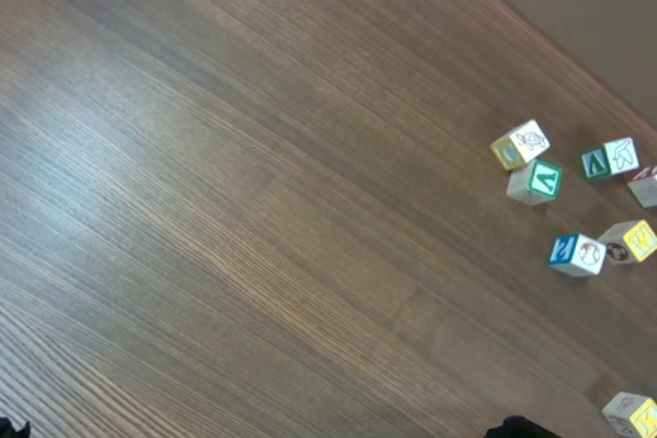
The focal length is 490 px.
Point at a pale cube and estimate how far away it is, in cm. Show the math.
Location: (632, 413)
Opposite edges: (618, 433), (651, 400)
Span in pixels = √((651 - 618)² + (433 - 400)²) = 47 px
Physical span ≈ 4.2 cm
Depth = focal length · physical span / span in pixels = 490 · 4.2 / 47 = 43.8 cm
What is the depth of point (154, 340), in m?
0.409
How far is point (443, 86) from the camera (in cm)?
47.0
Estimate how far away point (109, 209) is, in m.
0.412
